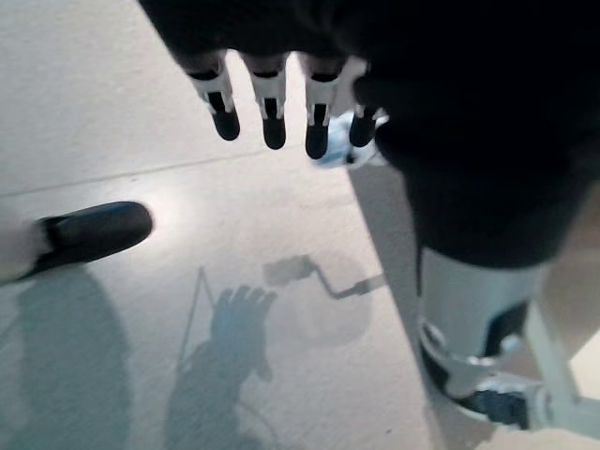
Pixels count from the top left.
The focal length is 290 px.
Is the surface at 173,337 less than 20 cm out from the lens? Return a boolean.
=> False
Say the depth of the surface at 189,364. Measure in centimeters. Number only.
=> 43.9
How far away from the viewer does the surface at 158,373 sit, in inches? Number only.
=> 16.6
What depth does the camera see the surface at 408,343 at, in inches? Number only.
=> 22.9
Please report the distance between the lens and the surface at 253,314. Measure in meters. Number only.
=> 0.493
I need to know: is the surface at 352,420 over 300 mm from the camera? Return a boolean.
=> True
